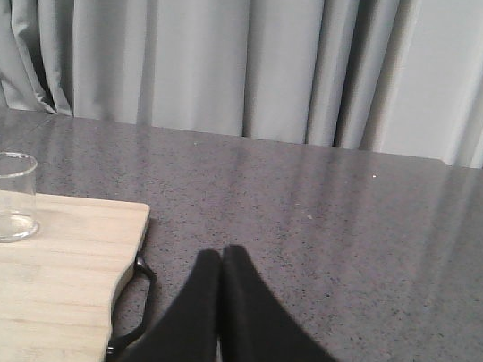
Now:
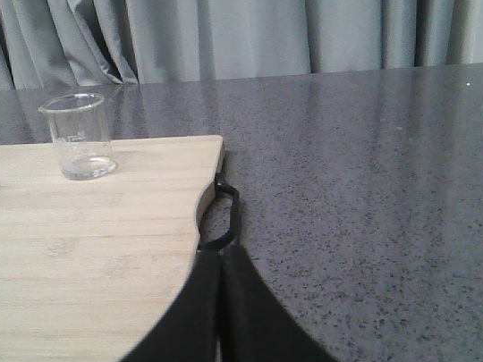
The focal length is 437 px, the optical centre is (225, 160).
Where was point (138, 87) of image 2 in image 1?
[71, 120]
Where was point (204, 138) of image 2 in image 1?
[131, 206]
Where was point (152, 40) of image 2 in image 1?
[94, 78]
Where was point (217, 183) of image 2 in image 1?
[137, 262]
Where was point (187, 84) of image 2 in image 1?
[122, 127]
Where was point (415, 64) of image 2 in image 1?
[334, 144]
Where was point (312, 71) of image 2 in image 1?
[243, 135]
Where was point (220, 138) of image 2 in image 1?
[147, 207]
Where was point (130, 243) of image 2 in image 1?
[41, 332]
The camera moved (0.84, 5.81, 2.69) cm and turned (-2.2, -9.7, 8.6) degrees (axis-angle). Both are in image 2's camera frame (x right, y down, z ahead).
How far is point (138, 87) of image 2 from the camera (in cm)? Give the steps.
Same point in image 1: (71, 120)
Lens distortion: small
Corrected for the turn = (71, 120) rotated by (2.2, 9.7, -8.6) degrees = (144, 122)
Shift in y = 122 − 87 = 35 px
Pixels from centre = 122 − 160 = -38 px
Depth = (focal length × move down − pixels from centre × move ahead) / shift = (437 × 5.81 − (-38) × 2.69) / 35 = (2538.97 − (-102.22)) / 35 = 2641.19 / 35 = 75.5 cm
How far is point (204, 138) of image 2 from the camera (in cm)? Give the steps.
Same point in image 1: (131, 206)
Lens distortion: small
Corrected for the turn = (131, 206) rotated by (2.2, 9.7, -8.6) degrees = (213, 196)
Shift in y = 196 − 138 = 58 px
Pixels from centre = 196 − 160 = 36 px
Depth = (focal length × move down − pixels from centre × move ahead) / shift = (437 × 5.81 − 36 × 2.69) / 58 = (2538.97 − 96.84) / 58 = 2442.13 / 58 = 42.1 cm
